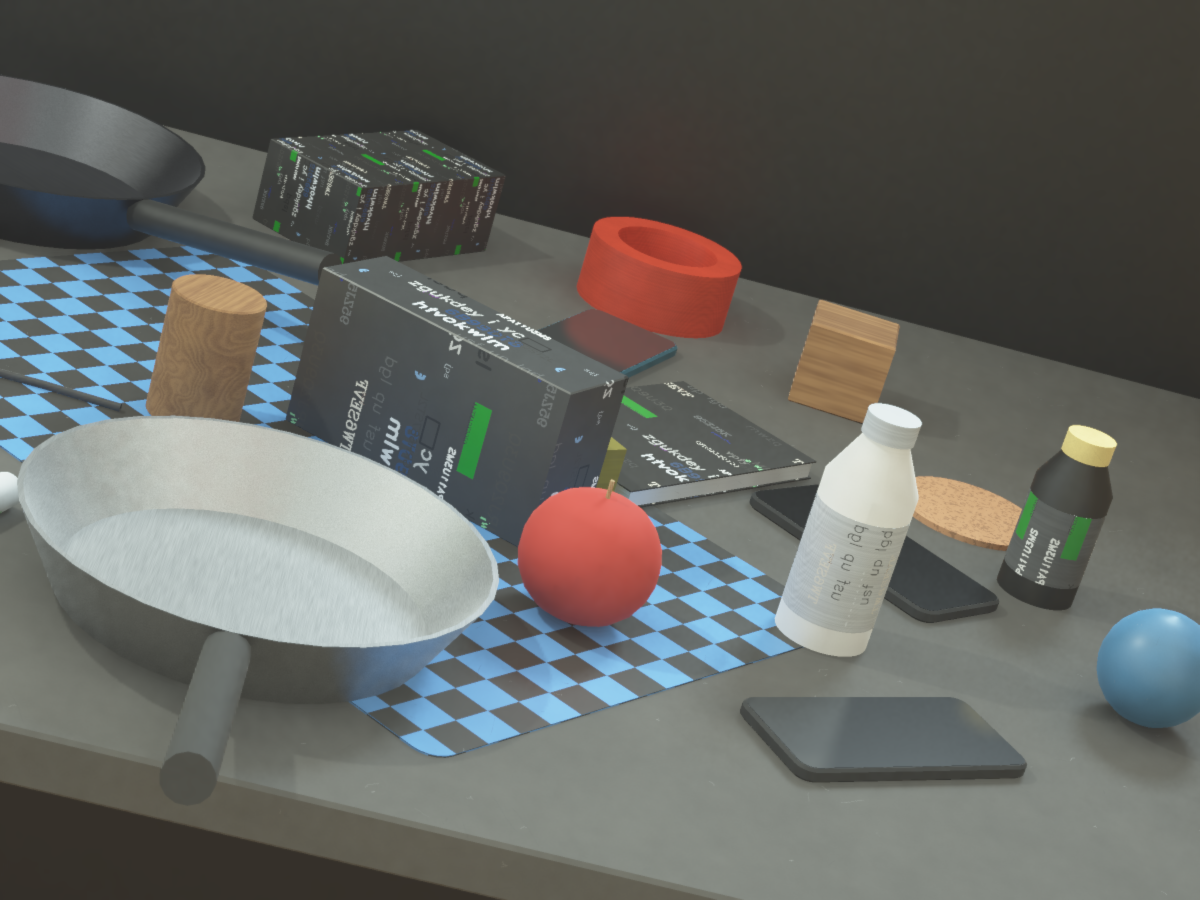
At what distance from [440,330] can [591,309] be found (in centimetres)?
39.7

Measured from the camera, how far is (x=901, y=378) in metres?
1.868

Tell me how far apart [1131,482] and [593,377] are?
0.555m

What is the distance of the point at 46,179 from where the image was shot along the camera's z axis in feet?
5.714

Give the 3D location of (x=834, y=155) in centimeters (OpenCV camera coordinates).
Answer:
(18.2, -22.8, 195.1)

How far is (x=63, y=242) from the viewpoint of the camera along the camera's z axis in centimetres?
163.5

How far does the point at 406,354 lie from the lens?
55.96 inches

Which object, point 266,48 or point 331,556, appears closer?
point 331,556

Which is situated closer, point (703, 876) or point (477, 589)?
point (703, 876)

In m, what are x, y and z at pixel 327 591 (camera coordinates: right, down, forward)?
(-0.139, 0.072, 1.282)

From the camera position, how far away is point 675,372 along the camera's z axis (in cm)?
174.4

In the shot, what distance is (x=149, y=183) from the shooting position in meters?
1.767

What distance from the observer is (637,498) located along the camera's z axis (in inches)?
59.07

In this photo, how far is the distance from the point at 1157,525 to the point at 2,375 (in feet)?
2.586

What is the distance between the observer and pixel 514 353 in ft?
4.589

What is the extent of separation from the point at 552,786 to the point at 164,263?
623 millimetres

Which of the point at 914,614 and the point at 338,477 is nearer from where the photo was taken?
the point at 338,477
